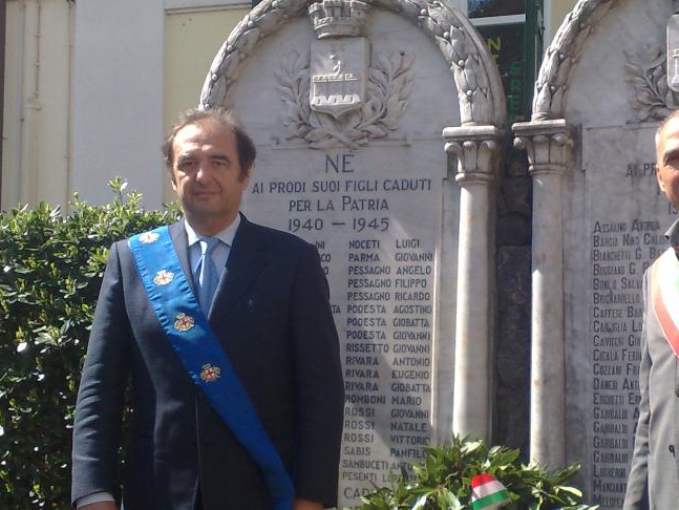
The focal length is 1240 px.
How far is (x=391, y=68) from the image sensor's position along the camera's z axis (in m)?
4.45

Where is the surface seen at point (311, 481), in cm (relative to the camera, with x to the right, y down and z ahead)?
(-7, 56, 306)

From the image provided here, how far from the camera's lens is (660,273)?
3.06 metres

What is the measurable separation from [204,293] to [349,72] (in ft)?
4.97

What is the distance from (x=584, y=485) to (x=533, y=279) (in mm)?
705

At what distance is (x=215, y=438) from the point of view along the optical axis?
308 centimetres

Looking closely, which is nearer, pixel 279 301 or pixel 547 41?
pixel 279 301

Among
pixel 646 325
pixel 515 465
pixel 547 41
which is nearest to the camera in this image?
pixel 646 325

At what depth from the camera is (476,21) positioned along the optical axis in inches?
335

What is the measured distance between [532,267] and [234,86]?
1347 millimetres

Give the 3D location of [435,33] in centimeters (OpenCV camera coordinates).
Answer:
(34, -77, 437)

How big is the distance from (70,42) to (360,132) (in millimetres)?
5749

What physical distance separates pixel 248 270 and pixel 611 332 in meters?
1.39

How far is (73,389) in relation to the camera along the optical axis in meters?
5.73

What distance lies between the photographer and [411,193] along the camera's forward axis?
14.3 feet

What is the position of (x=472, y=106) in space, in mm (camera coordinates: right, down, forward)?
(456, -506, 4254)

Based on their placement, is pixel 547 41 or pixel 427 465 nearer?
pixel 427 465

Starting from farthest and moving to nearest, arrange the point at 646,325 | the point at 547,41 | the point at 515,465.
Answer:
the point at 547,41
the point at 515,465
the point at 646,325

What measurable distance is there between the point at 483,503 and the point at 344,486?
91cm

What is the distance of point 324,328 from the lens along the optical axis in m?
3.22

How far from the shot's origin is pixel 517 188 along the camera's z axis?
14.1ft

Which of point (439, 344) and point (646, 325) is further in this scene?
point (439, 344)

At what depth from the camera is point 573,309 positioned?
4079 millimetres
